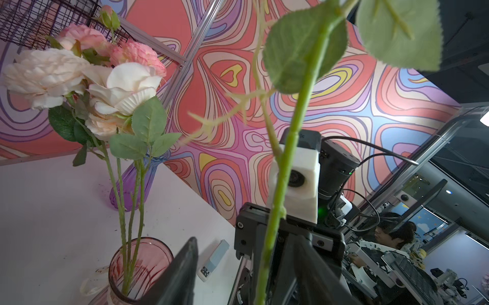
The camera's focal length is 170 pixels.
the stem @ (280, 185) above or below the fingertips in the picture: Above.
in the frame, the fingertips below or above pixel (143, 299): Above.
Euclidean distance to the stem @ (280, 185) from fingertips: 3.9cm.
